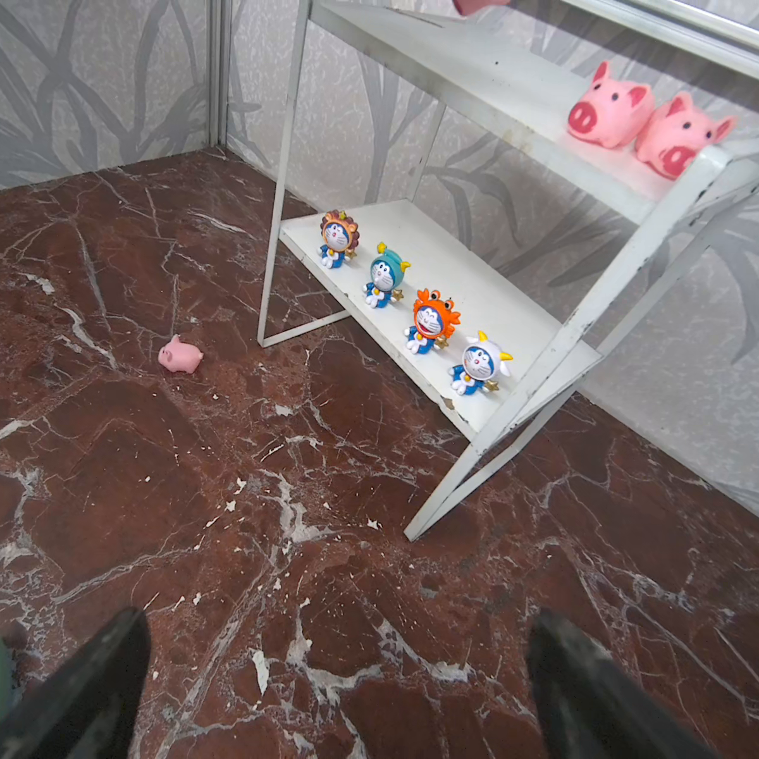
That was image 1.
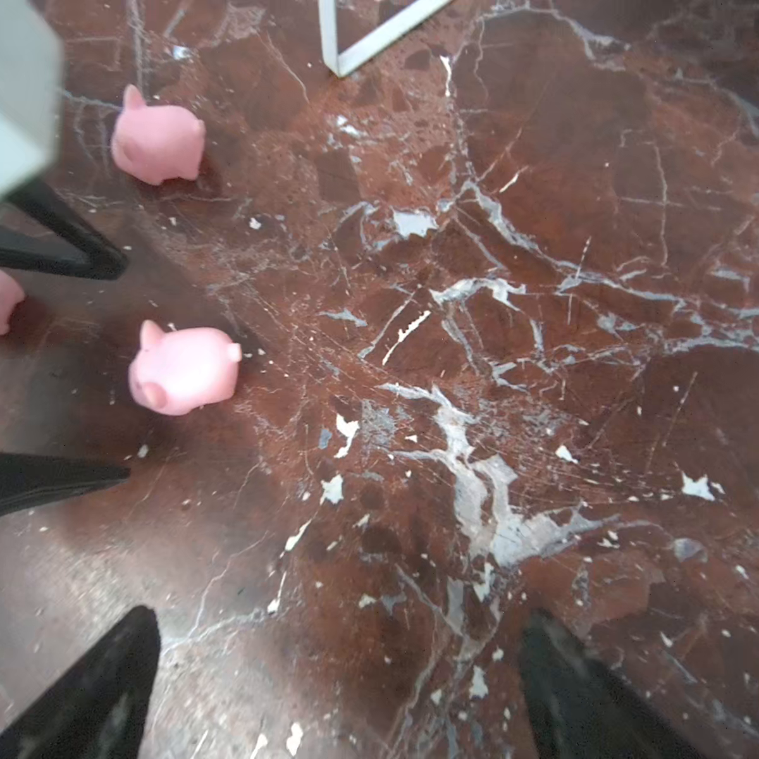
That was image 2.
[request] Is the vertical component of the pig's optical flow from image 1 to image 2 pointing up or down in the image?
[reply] down
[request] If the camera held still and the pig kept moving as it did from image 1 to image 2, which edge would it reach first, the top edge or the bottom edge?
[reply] the bottom edge
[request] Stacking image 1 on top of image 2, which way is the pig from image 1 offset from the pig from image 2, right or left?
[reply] right
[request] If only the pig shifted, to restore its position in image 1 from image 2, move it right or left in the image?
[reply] right
